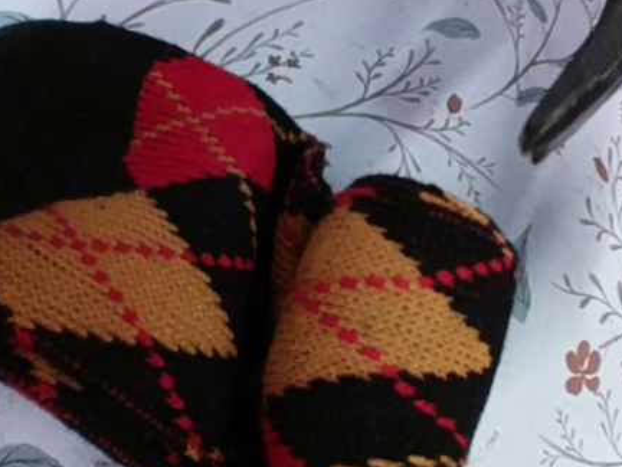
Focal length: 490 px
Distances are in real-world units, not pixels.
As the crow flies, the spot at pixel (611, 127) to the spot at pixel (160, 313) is 188 mm.
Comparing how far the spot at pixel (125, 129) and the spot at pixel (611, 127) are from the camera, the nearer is the spot at pixel (125, 129).
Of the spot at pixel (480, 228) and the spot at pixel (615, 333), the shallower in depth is the spot at pixel (480, 228).
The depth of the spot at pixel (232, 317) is 81 mm.
